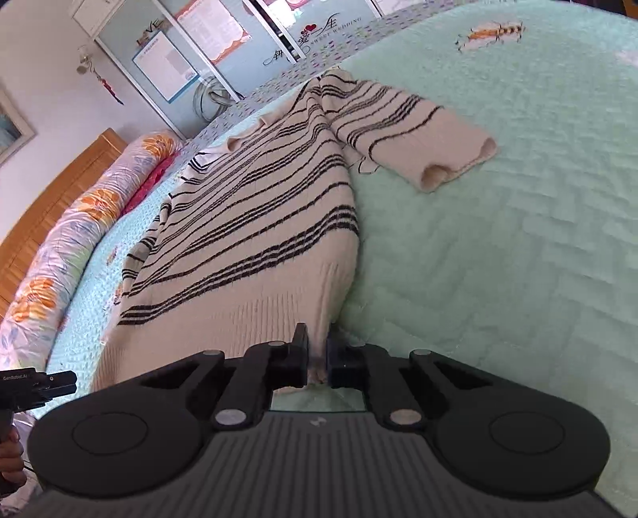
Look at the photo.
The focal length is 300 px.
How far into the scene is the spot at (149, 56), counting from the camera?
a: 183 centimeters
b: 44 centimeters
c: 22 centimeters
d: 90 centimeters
a: 183 centimeters
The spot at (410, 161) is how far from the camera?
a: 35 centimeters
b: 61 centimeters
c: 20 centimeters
c: 20 centimeters
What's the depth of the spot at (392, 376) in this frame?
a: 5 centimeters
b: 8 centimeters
b: 8 centimeters
